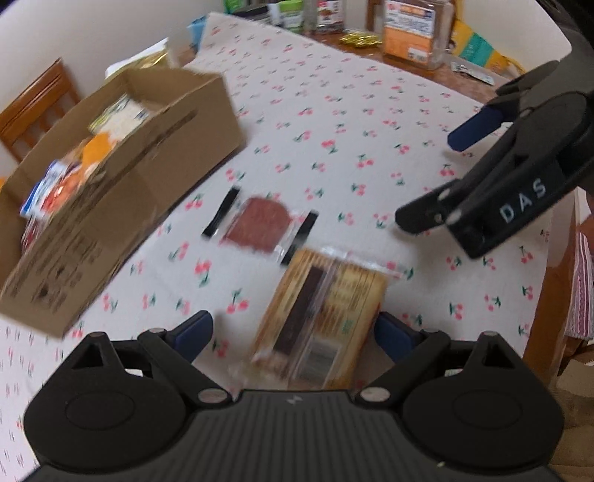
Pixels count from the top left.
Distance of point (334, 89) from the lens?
29.1 cm.

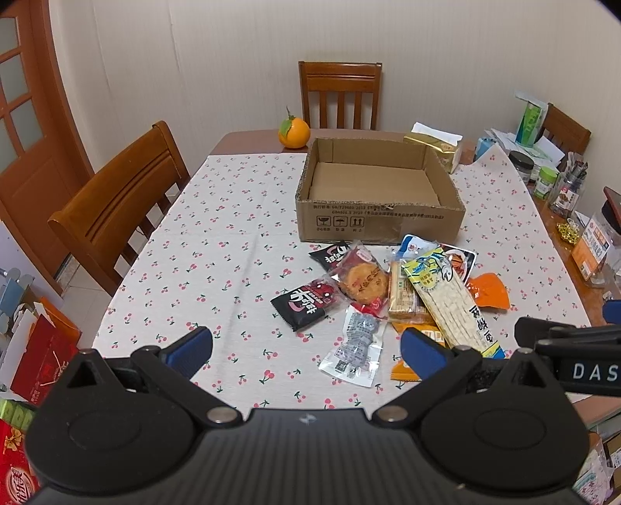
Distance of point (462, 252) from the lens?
35.5 cm.

